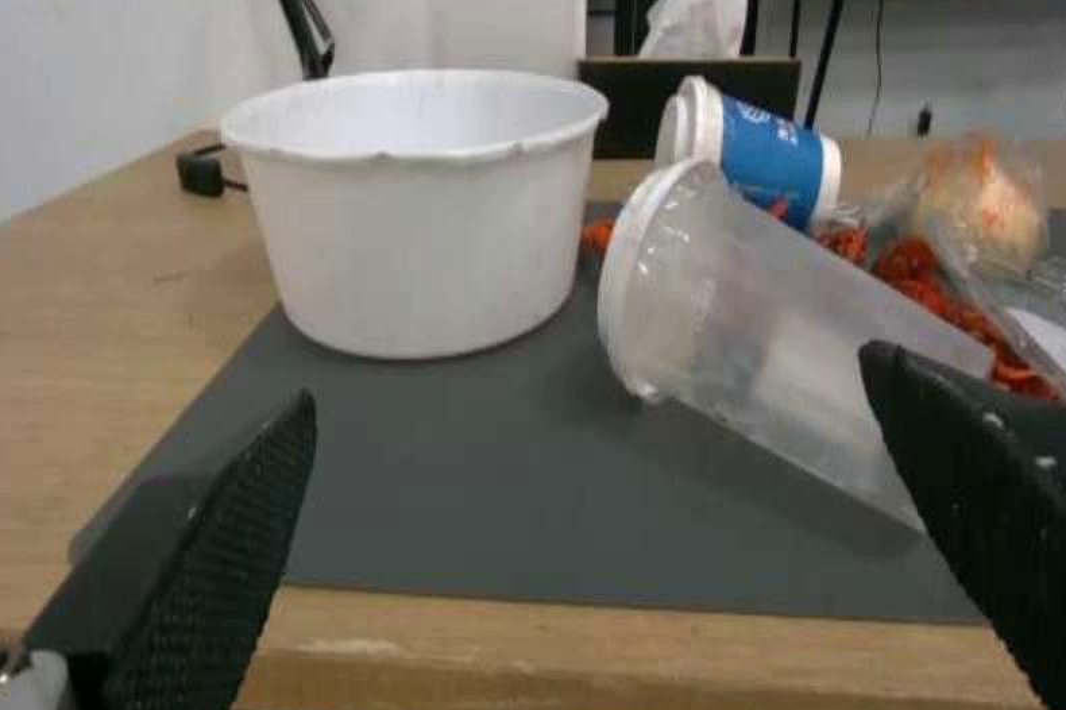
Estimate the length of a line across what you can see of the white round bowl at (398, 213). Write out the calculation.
Physical size ≈ 17.6 cm
Endpoints: (255, 213), (582, 213)
Size in the image = 582 − 255 = 327 px
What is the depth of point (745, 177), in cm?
46.6
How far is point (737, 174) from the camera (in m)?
0.47
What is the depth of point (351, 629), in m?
0.22
